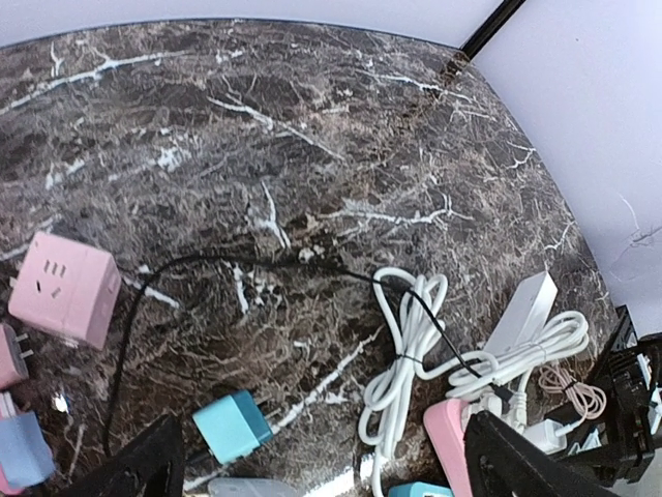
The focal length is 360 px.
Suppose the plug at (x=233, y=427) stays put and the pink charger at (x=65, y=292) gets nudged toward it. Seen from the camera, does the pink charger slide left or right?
right
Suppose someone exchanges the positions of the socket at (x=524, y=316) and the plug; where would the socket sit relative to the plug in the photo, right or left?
left
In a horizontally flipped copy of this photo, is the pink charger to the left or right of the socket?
right
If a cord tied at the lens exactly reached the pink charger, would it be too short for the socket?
yes
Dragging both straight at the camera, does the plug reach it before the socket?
yes
